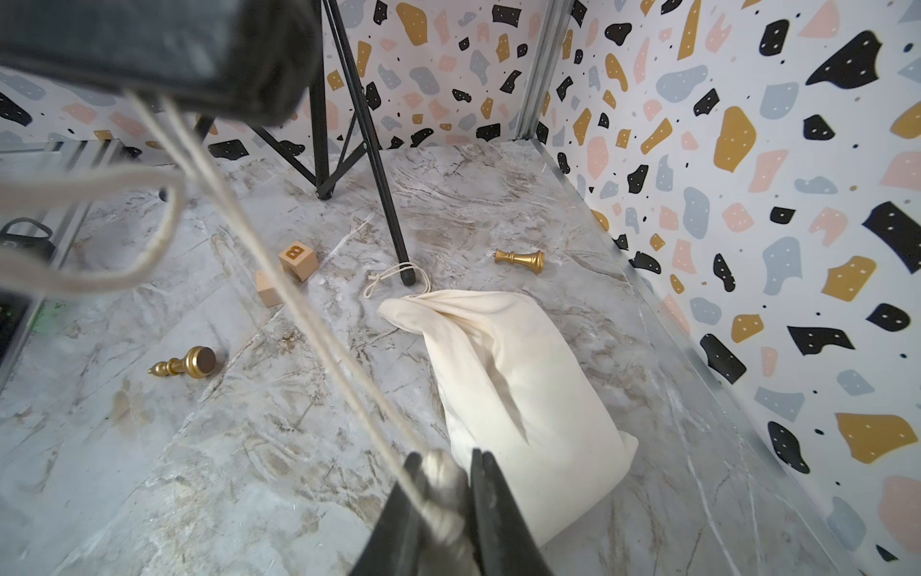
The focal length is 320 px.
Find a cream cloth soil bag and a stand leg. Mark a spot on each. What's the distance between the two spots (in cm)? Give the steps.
Cream cloth soil bag: pixel (525, 411), depth ~ 25.6 cm
Stand leg: pixel (362, 114), depth ~ 35.8 cm
Difference across the image ~ 31.3 cm
Depth difference = 35.8 - 25.6 = 10.2 cm
Straight-line distance = sqrt(difference across the image**2 + depth difference**2) = sqrt(31.3**2 + 10.2**2) = 32.9 cm
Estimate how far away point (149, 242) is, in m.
0.409
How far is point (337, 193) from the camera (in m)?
0.501
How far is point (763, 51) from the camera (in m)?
0.318
